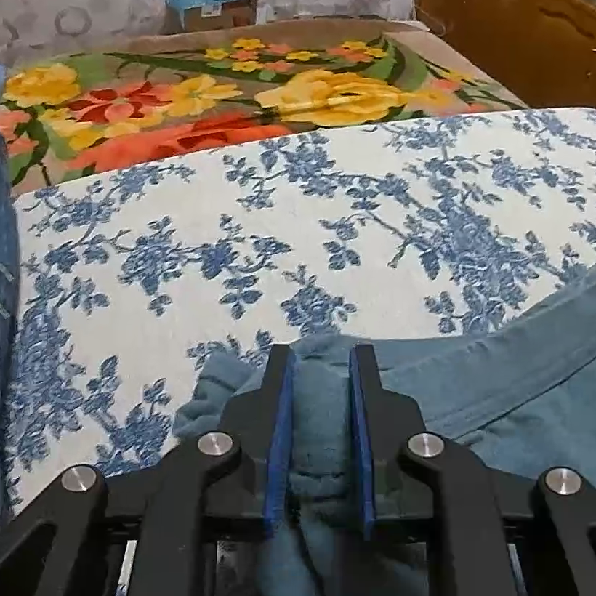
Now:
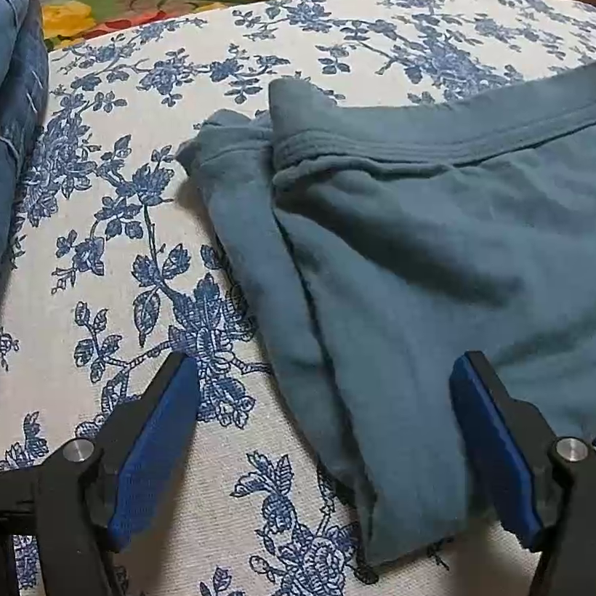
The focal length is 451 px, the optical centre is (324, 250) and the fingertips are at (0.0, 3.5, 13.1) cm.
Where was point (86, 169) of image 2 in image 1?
[73, 400]
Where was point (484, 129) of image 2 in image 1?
[516, 375]
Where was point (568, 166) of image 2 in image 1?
[592, 403]
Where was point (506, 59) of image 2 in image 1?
[527, 222]
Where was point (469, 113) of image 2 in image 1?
[503, 354]
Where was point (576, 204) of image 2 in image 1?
[595, 459]
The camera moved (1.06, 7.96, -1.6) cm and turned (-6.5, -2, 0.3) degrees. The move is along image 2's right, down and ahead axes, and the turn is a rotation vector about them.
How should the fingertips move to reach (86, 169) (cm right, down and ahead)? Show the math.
Match in image 1: (73, 400)
Lens distortion: too large to triangulate
Depth ≈ 18.0 cm
Right of the camera ≈ -10.7 cm
Down from the camera ≈ -3.6 cm
Offset = (right, down, depth) - fingertips = (-10.7, -3.6, 18.0) - (0.0, 3.5, 13.1) = (-10.7, -7.1, 4.9) cm
If I closed now, would that point be between the fingertips? no
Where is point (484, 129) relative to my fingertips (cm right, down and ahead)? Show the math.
Match in image 1: (516, 375)
Lens distortion: too large to triangulate
Depth ≈ 17.5 cm
Right of the camera ≈ 6.7 cm
Down from the camera ≈ -5.0 cm
Offset = (right, down, depth) - fingertips = (6.7, -5.0, 17.5) - (0.0, 3.5, 13.1) = (6.7, -8.5, 4.4) cm
If I closed now, would that point be between the fingertips? no
